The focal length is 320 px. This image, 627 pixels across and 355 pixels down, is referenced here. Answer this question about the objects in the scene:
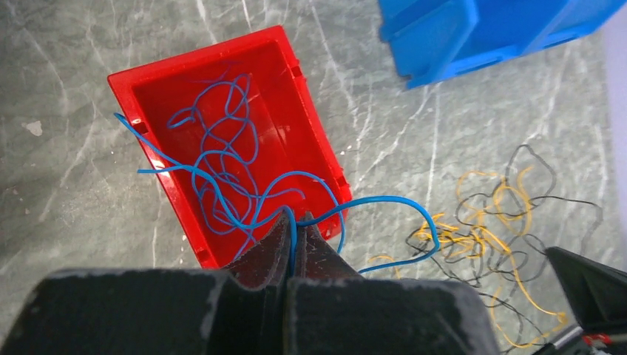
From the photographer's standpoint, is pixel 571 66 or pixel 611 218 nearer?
pixel 571 66

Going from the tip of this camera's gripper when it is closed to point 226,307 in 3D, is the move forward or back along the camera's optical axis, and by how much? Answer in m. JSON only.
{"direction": "back", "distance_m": 0.112}

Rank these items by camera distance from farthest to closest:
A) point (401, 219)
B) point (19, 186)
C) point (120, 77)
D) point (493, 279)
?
point (493, 279)
point (401, 219)
point (19, 186)
point (120, 77)

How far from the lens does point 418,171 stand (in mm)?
379

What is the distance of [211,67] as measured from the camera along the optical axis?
0.729 feet

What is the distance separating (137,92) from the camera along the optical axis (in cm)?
19.7

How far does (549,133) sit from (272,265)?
55.2cm

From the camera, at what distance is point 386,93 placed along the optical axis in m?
0.358

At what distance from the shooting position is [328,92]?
1.081 feet

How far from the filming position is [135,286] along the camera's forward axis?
0.033 meters

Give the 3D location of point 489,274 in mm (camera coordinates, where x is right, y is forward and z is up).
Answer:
(241, 433, -129)

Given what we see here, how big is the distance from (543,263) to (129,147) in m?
0.570

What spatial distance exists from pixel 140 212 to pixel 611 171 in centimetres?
73.0

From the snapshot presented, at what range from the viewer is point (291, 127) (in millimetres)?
272

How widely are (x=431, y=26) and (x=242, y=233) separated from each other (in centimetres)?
25.6

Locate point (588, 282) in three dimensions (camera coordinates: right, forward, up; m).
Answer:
(0.282, 0.324, -0.106)

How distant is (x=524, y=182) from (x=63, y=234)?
1.788 feet

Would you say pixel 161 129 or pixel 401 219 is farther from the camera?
pixel 401 219

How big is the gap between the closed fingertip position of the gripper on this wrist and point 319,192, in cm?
13.5

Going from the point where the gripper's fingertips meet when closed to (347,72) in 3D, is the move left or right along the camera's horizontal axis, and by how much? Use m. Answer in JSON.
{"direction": "right", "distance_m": 0.043}

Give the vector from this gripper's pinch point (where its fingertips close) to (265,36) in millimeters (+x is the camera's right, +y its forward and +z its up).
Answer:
(-27, 72, 117)

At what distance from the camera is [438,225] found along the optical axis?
394mm

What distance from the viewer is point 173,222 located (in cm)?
27.3

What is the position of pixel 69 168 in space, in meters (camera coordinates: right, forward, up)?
(-0.187, 0.242, 0.008)

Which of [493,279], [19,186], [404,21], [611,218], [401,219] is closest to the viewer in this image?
[19,186]

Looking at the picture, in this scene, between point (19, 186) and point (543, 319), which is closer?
point (19, 186)

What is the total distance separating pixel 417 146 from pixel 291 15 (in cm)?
20.0
